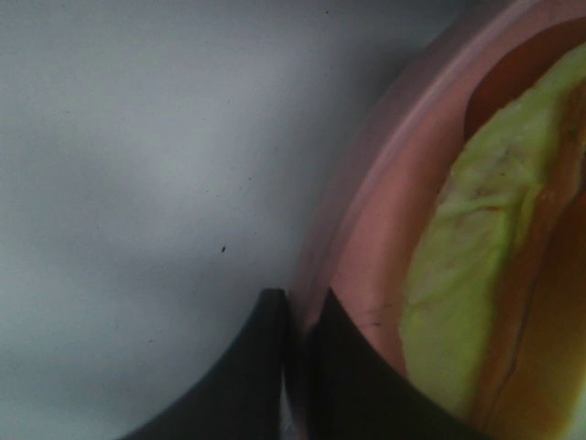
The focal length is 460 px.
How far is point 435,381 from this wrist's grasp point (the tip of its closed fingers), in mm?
44

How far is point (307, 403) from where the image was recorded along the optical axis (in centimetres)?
10.1

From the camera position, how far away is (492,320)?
0.400 feet

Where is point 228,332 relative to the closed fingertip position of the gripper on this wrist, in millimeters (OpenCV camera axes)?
(-32, 32, 102)

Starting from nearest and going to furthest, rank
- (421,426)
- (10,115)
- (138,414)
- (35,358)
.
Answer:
(421,426)
(10,115)
(35,358)
(138,414)

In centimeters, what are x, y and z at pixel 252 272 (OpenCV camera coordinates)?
(-2.0, 3.4, 21.9)

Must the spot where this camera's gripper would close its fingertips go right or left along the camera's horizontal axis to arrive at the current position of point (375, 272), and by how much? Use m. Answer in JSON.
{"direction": "right", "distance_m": 0.021}

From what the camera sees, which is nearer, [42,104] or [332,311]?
[332,311]

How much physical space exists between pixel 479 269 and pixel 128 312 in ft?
0.478

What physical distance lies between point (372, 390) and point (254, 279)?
0.152 meters

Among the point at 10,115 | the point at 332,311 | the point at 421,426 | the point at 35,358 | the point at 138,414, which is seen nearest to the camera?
the point at 421,426

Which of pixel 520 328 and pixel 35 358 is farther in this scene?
pixel 35 358

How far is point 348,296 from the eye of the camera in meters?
0.121

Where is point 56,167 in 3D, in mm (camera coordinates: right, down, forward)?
(-88, -13, 172)

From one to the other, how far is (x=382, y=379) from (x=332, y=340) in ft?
0.050

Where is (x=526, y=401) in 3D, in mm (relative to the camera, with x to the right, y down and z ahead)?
(59, 51, 117)

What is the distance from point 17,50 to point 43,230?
0.065m

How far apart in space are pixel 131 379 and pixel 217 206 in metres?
0.086

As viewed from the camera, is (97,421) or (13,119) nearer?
(13,119)

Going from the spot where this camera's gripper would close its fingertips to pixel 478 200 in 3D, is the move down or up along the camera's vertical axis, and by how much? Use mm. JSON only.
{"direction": "up", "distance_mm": 32}

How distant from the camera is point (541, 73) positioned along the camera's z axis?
0.360 ft

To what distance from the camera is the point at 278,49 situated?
0.198 m

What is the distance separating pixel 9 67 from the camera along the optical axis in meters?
0.158

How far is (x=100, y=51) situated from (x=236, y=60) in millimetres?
52

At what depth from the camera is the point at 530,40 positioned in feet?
0.352

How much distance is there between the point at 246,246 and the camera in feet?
0.703

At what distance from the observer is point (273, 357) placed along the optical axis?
84mm
